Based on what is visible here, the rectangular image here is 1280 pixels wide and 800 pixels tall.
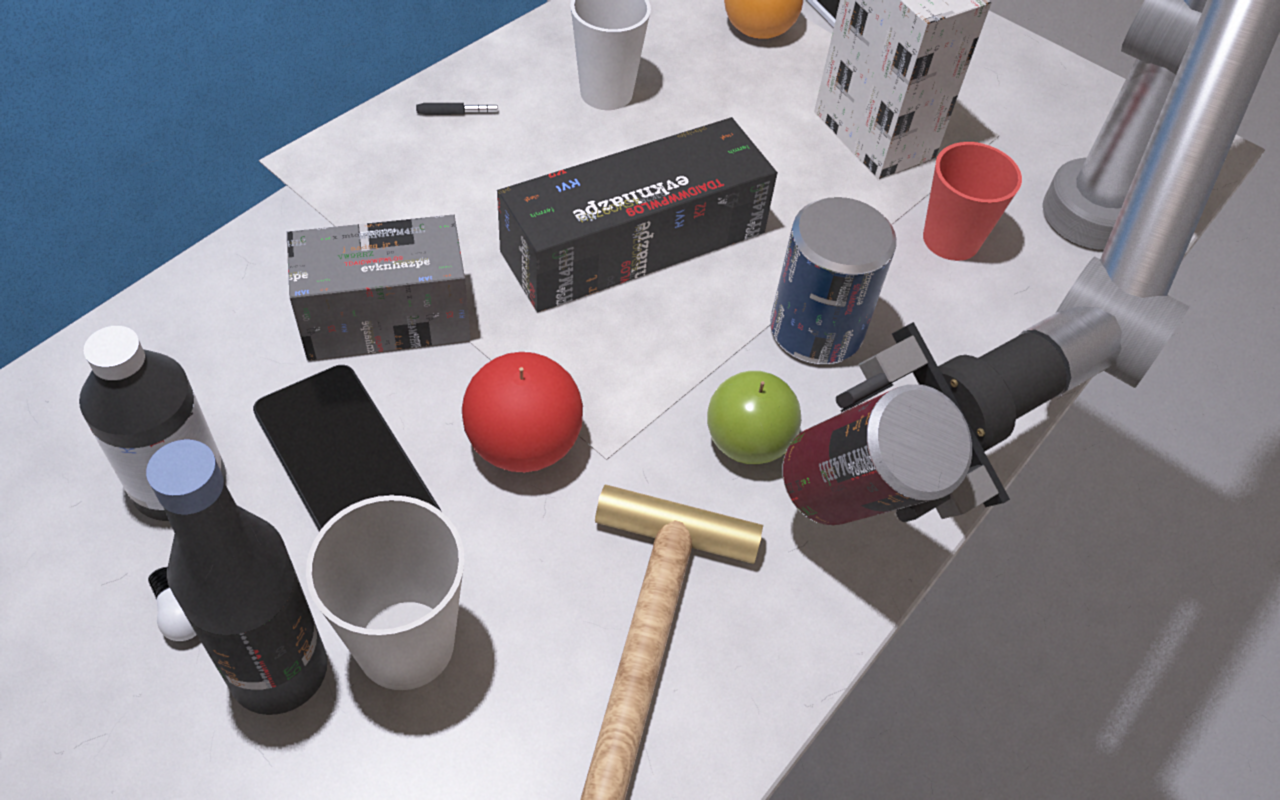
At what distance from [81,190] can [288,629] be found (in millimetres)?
749

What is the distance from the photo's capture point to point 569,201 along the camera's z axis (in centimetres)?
86.4

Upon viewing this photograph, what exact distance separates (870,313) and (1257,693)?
1.312 metres

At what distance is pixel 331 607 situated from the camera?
25.94 inches

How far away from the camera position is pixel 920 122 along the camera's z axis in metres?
0.966

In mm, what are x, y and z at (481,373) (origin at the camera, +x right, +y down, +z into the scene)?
(-106, -18, 769)

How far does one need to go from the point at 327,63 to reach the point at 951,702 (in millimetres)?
1249

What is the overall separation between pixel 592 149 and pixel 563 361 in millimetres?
234

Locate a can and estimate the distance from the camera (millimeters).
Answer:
[879,457], 629 millimeters

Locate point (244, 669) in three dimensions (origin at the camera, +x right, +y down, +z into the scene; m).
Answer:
(-0.219, 0.149, 0.637)

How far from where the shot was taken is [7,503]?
2.510 ft

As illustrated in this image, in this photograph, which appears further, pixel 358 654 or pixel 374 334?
pixel 374 334

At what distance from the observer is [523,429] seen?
2.451ft

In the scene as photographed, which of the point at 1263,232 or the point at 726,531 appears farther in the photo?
the point at 1263,232

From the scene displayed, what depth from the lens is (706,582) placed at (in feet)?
2.506

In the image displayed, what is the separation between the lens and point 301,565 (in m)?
0.752

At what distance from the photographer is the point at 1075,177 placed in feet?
3.178
